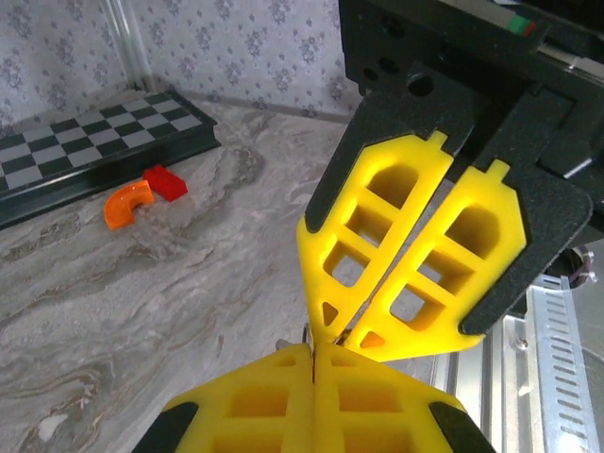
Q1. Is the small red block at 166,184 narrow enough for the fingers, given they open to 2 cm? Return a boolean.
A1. false

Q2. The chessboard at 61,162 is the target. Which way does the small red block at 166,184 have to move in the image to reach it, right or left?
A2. left

